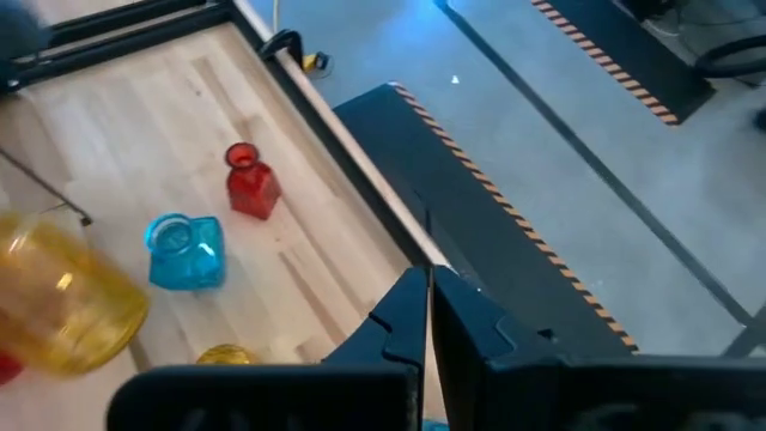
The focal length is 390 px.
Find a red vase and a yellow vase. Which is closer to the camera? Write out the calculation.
Red vase: at (251, 181), depth ≈ 45.7 cm
Yellow vase: at (73, 301), depth ≈ 20.5 cm
Compare the depths: 20.5 < 45.7
Answer: yellow vase
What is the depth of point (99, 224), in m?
0.48
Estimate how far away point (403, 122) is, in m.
1.67
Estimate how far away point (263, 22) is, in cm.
64.5
